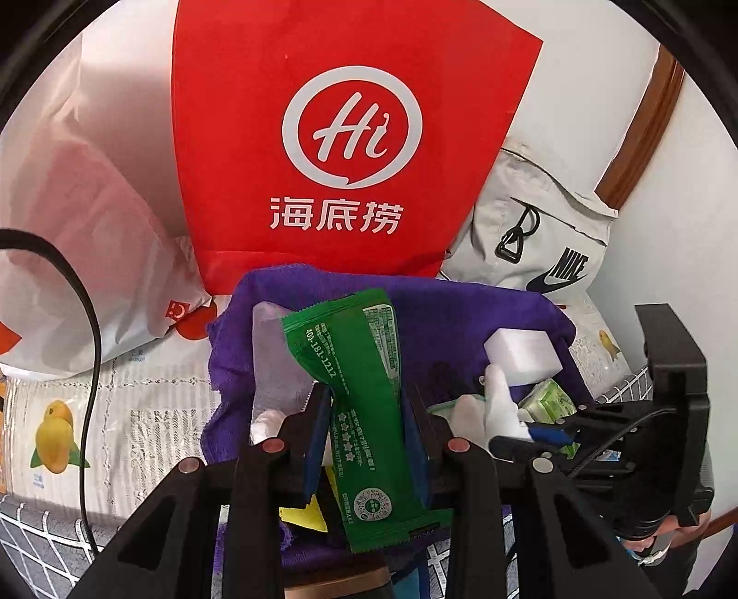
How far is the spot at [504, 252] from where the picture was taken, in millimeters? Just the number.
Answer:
261
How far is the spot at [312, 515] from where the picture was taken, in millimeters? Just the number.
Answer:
120
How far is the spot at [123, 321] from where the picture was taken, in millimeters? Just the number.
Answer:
147
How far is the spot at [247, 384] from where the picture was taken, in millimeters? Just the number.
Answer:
160
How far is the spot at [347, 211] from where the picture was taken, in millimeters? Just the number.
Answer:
191
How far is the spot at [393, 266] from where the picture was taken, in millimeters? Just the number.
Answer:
244
